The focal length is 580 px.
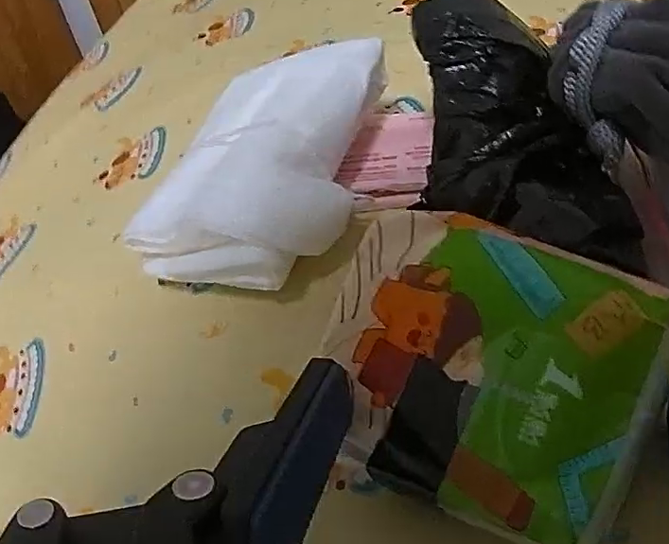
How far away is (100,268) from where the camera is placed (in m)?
0.20

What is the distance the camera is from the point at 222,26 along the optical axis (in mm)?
318

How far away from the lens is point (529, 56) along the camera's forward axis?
0.14 m

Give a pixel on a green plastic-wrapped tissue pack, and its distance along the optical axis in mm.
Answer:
(531, 377), 94 mm

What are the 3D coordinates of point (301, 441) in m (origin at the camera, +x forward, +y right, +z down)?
(0.092, -0.006, 0.027)

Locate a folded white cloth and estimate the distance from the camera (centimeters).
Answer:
(259, 179), 14.7 centimeters

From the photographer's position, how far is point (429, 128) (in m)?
0.19

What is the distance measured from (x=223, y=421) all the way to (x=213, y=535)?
0.236 ft

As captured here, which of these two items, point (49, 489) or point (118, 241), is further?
point (118, 241)

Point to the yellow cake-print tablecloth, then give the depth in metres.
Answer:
(273, 318), 0.164 metres

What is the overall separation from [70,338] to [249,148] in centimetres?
9.2

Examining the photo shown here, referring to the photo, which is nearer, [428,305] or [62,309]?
[428,305]

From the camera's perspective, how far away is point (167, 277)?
17.3 centimetres

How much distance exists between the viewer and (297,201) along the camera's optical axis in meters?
0.15

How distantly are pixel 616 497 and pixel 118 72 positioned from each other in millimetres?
329

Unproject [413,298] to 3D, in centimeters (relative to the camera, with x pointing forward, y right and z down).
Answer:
(11.1, 1.5, 0.5)

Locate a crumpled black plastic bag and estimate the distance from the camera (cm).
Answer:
(502, 140), 14.1 cm

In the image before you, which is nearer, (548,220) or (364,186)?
(548,220)

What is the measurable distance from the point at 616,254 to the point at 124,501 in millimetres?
139

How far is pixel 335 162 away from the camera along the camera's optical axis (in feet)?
0.54

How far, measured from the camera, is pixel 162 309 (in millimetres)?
179
